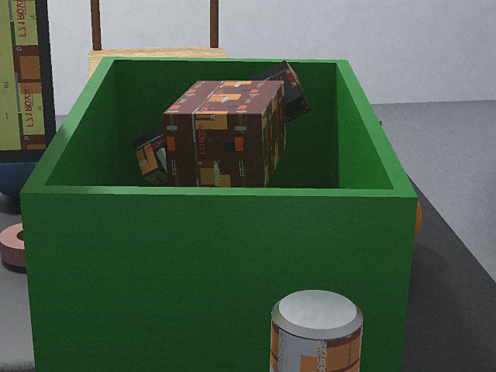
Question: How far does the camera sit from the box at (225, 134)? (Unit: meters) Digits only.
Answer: 0.70

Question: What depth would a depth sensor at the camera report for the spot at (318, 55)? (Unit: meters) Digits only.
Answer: 3.73

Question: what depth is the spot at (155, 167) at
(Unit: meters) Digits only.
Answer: 0.86

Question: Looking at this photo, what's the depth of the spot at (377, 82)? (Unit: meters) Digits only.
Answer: 3.82

